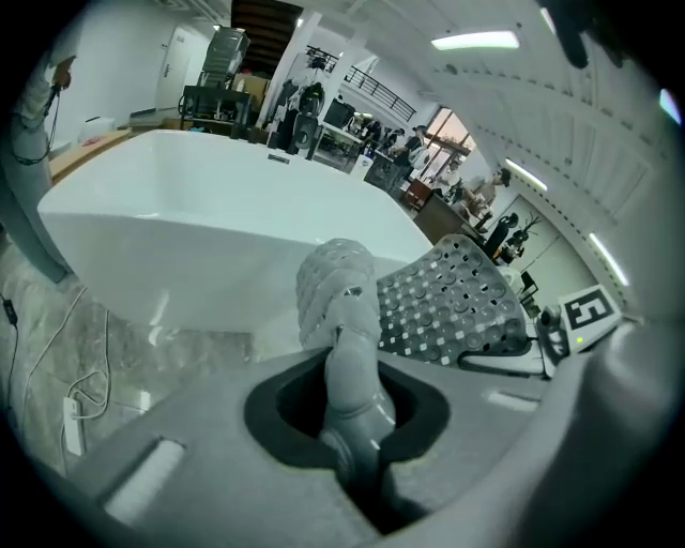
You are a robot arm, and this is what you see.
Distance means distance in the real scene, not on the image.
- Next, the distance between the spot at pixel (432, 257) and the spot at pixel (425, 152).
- 10 feet
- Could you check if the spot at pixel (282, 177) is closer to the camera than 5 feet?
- yep
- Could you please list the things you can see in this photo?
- I can see a large white basin, a bumpy grey mat, parts of a gripper, a white power strip with a cable, ceiling lights and several people in a workspace.
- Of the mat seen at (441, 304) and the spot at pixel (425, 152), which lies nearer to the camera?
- the mat seen at (441, 304)
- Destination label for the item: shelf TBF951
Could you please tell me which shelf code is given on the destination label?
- The shelf code given is TBF951.
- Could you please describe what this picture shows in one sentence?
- A wide-angle view from a gripper shows a large white tub in a busy indoor workspace, with people and equipment in the background.
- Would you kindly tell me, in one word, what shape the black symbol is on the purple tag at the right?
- White
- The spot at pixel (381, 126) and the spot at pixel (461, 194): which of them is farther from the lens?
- the spot at pixel (381, 126)
